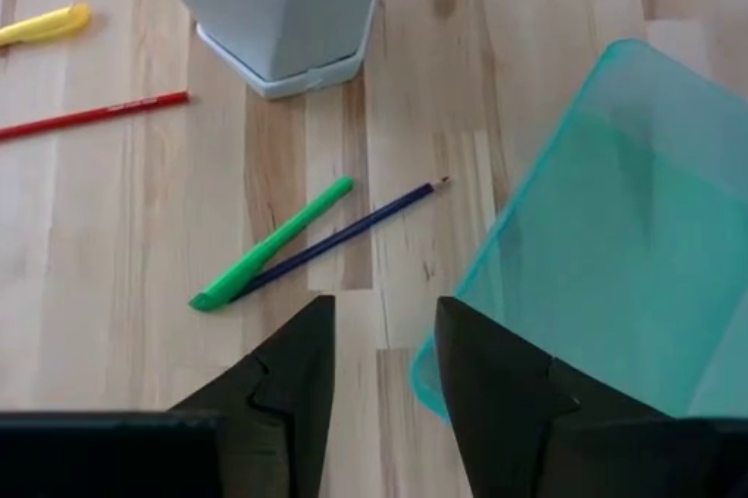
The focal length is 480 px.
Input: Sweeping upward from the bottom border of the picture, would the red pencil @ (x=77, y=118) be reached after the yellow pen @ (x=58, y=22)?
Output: no
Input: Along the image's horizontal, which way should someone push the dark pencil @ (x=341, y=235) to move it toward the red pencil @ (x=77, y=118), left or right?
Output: left
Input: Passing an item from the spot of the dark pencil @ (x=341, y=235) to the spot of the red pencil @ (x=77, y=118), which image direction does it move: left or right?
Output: left
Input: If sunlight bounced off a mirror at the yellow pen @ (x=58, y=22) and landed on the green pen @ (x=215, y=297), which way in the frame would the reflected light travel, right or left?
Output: right
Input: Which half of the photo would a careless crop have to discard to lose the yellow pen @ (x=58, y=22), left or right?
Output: left
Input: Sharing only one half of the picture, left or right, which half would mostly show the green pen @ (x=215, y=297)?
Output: left
